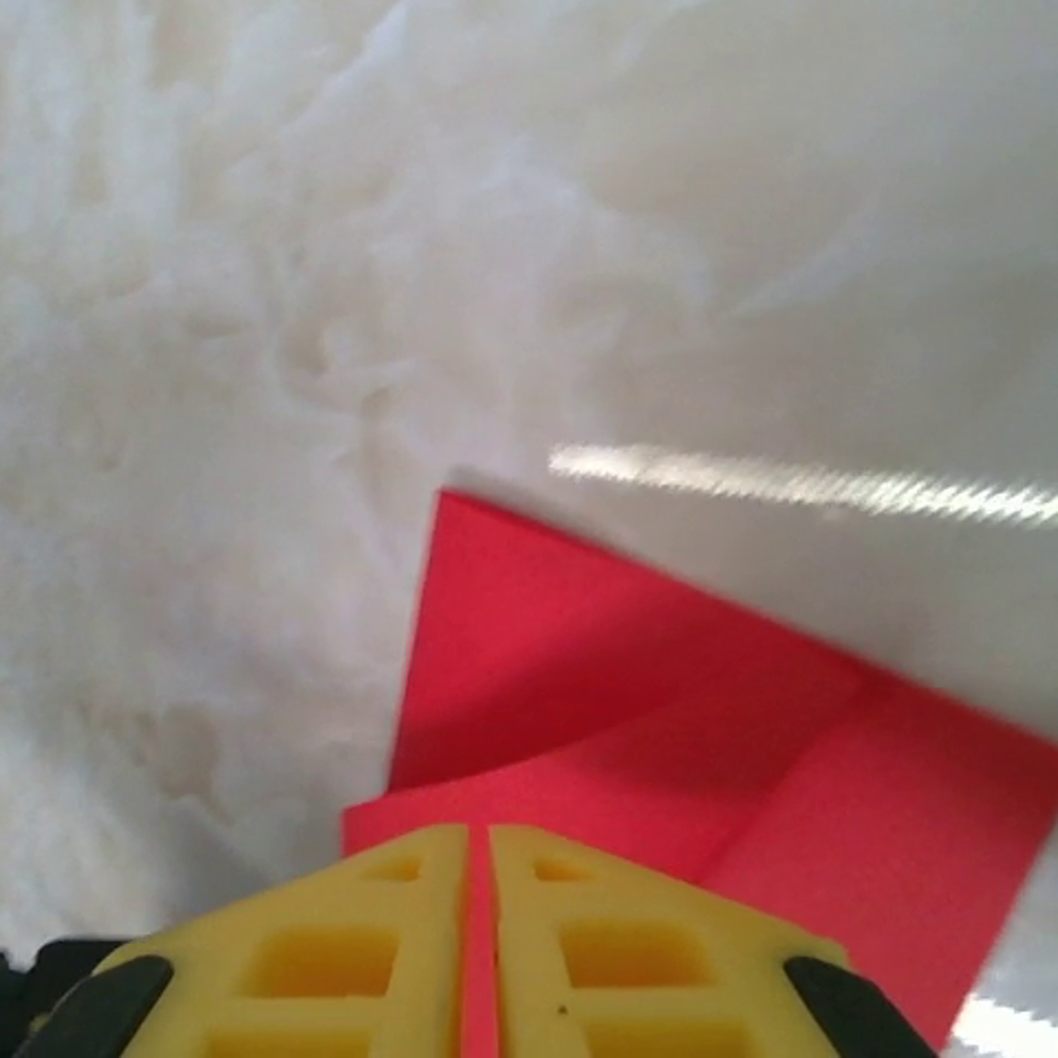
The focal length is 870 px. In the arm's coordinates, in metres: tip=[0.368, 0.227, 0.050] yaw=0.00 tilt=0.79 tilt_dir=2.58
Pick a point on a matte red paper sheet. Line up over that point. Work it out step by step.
Matte red paper sheet: pixel (600, 704)
Where the gripper would land: (667, 768)
Offset right in the picture ≈ -0.011 m
Offset up in the picture ≈ 0.008 m
Picture right, in the arm's axes = (cos(yaw), sin(yaw)) = (cos(0.00), sin(0.00)) = (1.000, 0.000)
Picture up, in the arm's axes = (-sin(yaw), cos(yaw)) = (0.000, 1.000)
Move = offset right * picture right + offset up * picture up = -0.011 * (1.000, 0.000) + 0.008 * (0.000, 1.000) = (-0.011, 0.008) m
Goal = tip + move = (0.368, 0.227) + (-0.011, 0.008) = (0.357, 0.235) m
Length of the move = sqrt((-0.011)^2 + 0.008^2) = 0.014 m
Lined up before the move (within 0.02 m)? 0.014 < 0.02, so yes
